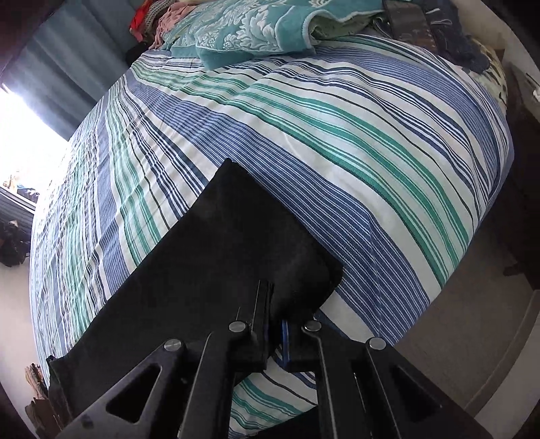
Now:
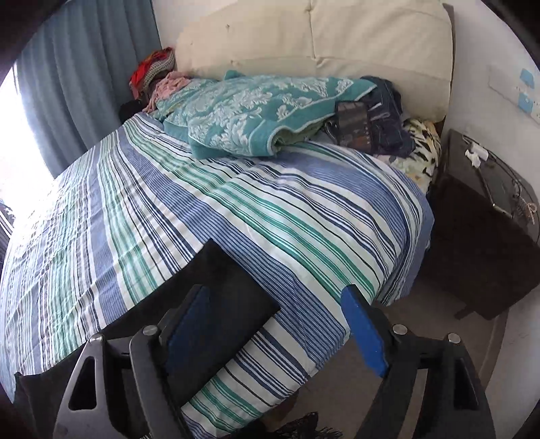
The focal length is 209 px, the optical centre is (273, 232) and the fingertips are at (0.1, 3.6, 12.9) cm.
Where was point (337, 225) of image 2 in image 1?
[425, 138]
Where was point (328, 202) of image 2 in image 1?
[406, 105]
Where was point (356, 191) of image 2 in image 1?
[440, 95]
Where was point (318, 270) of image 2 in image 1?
[407, 209]
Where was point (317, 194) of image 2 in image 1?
[387, 92]
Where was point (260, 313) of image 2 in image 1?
[314, 280]
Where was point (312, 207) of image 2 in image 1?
[384, 109]
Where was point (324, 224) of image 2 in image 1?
[407, 135]
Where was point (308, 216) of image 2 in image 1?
[381, 121]
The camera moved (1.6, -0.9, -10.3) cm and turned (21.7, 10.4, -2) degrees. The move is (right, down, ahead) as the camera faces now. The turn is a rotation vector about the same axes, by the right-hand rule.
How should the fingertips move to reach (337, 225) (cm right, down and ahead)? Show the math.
In image 1: (425, 138)
Lens distortion: too large to triangulate
Depth ≈ 26.9 cm
Right of the camera ≈ 8.6 cm
Down from the camera ≈ -1.0 cm
From the fingertips = (right, down, depth) − fingertips = (8.6, -1.0, 26.9) − (0.1, 3.6, 12.9) = (8.5, -4.6, 14.0) cm
Between the fingers? no
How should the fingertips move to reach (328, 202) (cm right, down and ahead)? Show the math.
In image 1: (406, 105)
Lens distortion: too large to triangulate
Depth ≈ 29.2 cm
Right of the camera ≈ 8.0 cm
Down from the camera ≈ -4.3 cm
From the fingertips = (right, down, depth) − fingertips = (8.0, -4.3, 29.2) − (0.1, 3.6, 12.9) = (7.9, -7.9, 16.3) cm
Between the fingers? no
